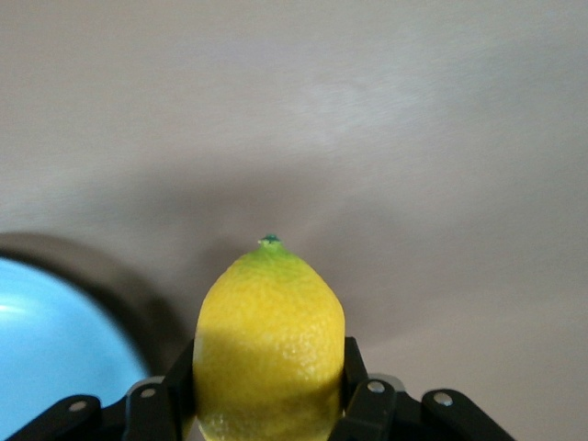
I want to know how far the lemon seen at [268, 344] is from the camera. Answer in cm.
11.8

Depth of the surface at [282, 320] from the viewer? Answer in cm.
12.2

How far from the camera would you say the surface at [369, 378] is? Answer in cm.
12.0

Given the surface at [383, 291] and the surface at [271, 249], return the one farther from the camera.
surface at [383, 291]

Which is nearer to us in this shot, the surface at [62, 80] or the surface at [458, 307]?
surface at [62, 80]

How far is the surface at [97, 372] from me, looking through this camera? Answer in cm.
21.2

What's the distance between the lemon seen at [268, 344] and the surface at [62, 80]? Answer in cm.
18.0

